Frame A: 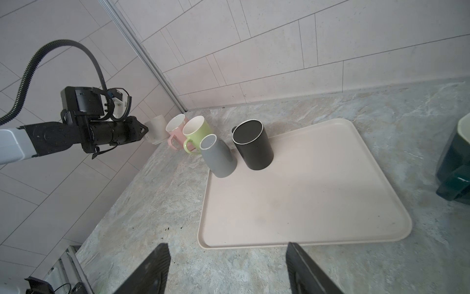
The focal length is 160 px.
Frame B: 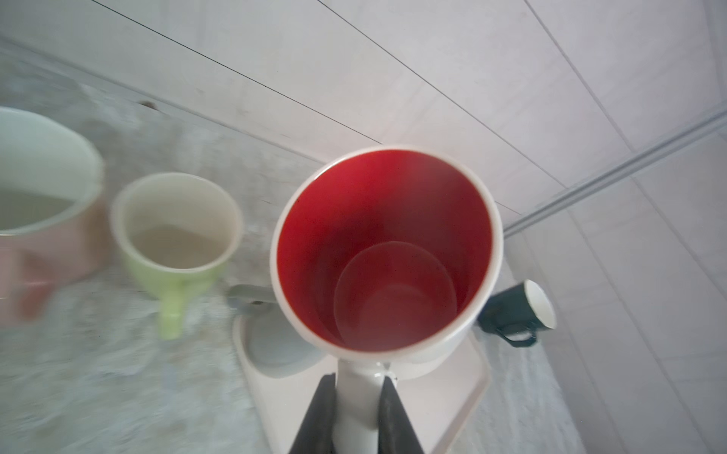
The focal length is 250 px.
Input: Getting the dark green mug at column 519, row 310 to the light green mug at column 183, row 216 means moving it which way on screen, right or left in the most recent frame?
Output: left
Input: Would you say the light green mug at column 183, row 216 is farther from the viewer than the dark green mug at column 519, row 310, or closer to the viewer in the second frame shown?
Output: closer
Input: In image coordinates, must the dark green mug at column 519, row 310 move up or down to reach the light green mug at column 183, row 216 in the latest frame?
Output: up
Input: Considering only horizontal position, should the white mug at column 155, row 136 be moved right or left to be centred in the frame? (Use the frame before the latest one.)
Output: right
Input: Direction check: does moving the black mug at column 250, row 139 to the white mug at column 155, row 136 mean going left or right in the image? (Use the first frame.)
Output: left
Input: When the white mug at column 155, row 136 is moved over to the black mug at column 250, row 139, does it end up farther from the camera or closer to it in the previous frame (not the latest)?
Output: closer
